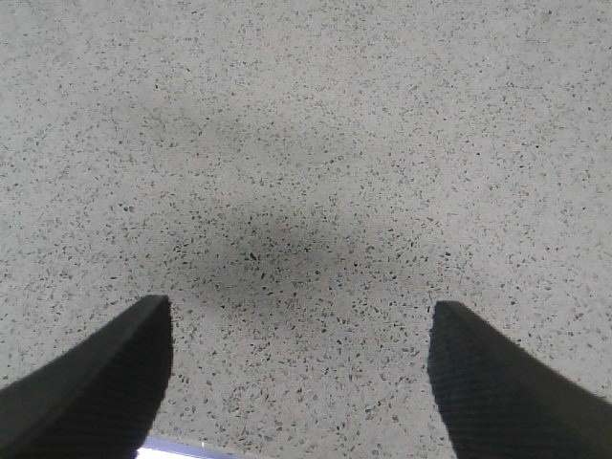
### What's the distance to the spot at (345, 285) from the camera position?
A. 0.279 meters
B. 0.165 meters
A. 0.279 meters

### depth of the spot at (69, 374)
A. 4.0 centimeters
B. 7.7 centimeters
B. 7.7 centimeters

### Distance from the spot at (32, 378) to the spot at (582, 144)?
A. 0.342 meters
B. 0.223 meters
A. 0.342 meters

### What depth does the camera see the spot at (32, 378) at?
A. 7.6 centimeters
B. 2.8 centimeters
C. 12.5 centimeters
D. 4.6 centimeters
A. 7.6 centimeters

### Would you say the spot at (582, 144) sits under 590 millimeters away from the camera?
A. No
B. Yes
B. Yes

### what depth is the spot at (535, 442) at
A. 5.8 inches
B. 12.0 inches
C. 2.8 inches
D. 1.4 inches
C. 2.8 inches

